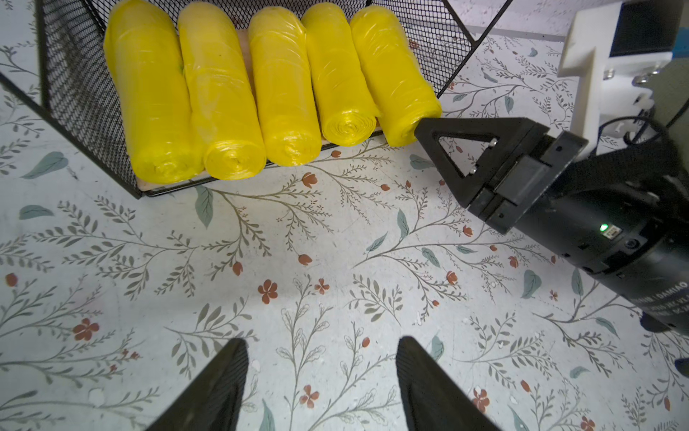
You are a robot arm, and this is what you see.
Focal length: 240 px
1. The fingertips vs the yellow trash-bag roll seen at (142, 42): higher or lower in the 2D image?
lower
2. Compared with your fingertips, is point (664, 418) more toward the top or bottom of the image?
bottom
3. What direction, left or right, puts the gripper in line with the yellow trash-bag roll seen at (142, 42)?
left
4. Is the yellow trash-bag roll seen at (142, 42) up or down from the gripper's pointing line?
up
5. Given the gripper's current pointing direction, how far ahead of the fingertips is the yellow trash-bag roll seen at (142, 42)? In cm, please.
approximately 15.5 centimeters
